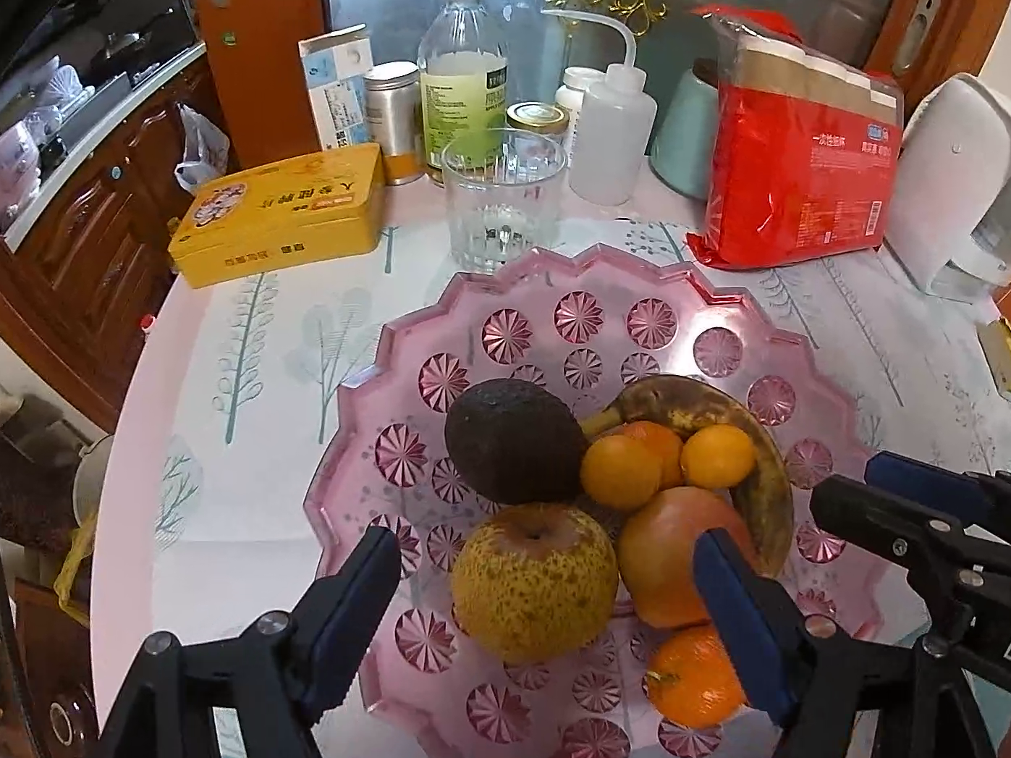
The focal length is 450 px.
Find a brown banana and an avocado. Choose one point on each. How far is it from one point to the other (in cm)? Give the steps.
Brown banana: at (771, 498), depth ≈ 20.0 cm
Avocado: at (514, 440), depth ≈ 18.5 cm
Difference across the image ≈ 13.0 cm
Depth difference = 20.0 − 18.5 = 1.5 cm
Total distance = √(difference across the image² + depth difference²) = √(13.0² + 1.5²) = 13.1 cm
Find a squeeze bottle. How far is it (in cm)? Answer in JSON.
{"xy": [612, 129], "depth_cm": 30.4}
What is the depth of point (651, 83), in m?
0.359
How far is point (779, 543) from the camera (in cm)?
19.3
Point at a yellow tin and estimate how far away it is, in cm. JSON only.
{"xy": [283, 213], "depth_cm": 26.8}
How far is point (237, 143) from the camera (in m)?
0.353
